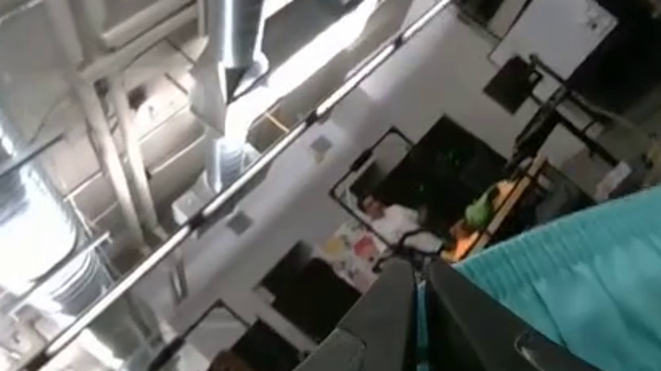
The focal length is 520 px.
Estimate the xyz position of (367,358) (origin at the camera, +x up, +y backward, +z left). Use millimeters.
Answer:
(-22, -65, -5)

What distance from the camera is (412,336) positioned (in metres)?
0.073

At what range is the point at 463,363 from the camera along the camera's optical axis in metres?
0.072

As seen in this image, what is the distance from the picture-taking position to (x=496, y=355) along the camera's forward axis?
64mm

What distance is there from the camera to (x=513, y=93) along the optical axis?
405.9 centimetres

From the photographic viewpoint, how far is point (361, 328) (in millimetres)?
74

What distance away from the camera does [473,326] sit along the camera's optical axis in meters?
0.073

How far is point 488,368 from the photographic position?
6.2cm

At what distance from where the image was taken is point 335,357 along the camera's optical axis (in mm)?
66

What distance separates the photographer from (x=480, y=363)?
64mm
